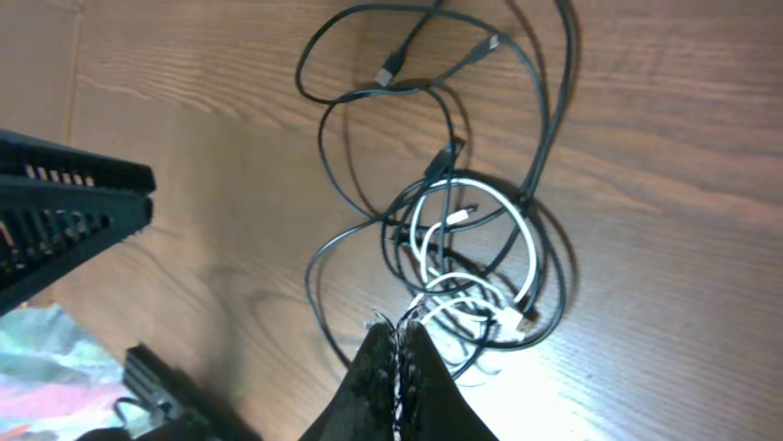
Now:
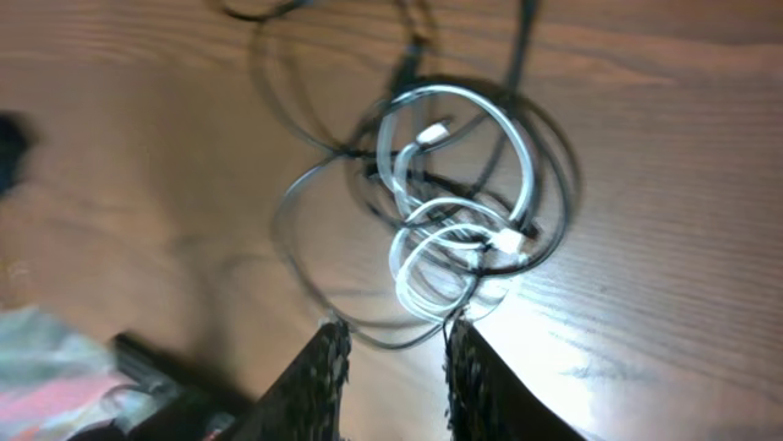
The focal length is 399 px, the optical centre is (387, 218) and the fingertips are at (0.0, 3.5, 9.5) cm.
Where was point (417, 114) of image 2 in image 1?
[448, 199]
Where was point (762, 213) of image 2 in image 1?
[728, 331]
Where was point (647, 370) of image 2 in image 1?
out of view
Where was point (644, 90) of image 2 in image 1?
[634, 212]
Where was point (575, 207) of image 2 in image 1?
[571, 299]
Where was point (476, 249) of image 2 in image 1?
[481, 322]
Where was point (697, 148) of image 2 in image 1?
[675, 267]
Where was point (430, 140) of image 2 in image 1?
[455, 222]
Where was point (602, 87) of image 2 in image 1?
[601, 204]
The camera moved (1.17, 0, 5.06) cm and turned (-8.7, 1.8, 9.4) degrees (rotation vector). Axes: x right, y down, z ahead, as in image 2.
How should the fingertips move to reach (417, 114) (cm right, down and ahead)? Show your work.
Same point in image 1: (448, 199)
Lens distortion: small
Without the rotation = (448, 199) rotated by (8.7, -1.8, -9.4) degrees = (427, 129)
Disparity in y = 129 - 114 = 15 px
Pixels from centre = 129 - 218 = -89 px
Depth = (focal length * move down - pixels from centre * move ahead) / disparity = (399 * 0 - (-89) * 5.06) / 15 = (0 - (-450.34)) / 15 = 450.34 / 15 = 30.0 cm
Right of the camera = (x - centre x) * depth / focal length = (417 - 387) * 30.0 / 399 = 2.3 cm
Down from the camera = (y - centre y) * depth / focal length = (114 - 218) * 30.0 / 399 = -7.8 cm
From the fingertips = (right, down, depth) - fingertips = (2.3, -7.8, 30.0) - (0.0, 3.5, 9.5) = (2.3, -11.3, 20.5) cm
Between the fingers? no
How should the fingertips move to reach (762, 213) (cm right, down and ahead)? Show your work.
Same point in image 1: (728, 331)
Lens distortion: small
Without the rotation = (728, 331) rotated by (8.7, -1.8, -9.4) degrees = (709, 213)
Disparity in x = 709 - 762 = -53 px
Pixels from centre = 709 - 387 = 322 px
Depth = (focal length * move right - pixels from centre * move ahead) / disparity = (399 * 1.17 - 322 * 5.06) / (-53) = (466.83 - 1629.32) / (-53) = -1162.49 / (-53) = 21.9 cm
Right of the camera ≈ 20.9 cm
Down from the camera ≈ -0.3 cm
From the fingertips = (right, down, depth) - fingertips = (20.9, -0.3, 21.9) - (0.0, 3.5, 9.5) = (20.9, -3.8, 12.4) cm
Between the fingers? no
